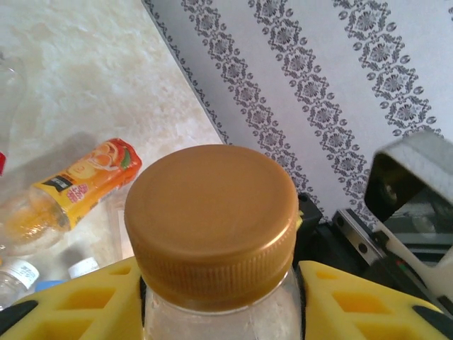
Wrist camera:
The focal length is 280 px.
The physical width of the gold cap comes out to 0.040 m.
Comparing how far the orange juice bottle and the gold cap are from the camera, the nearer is the gold cap.
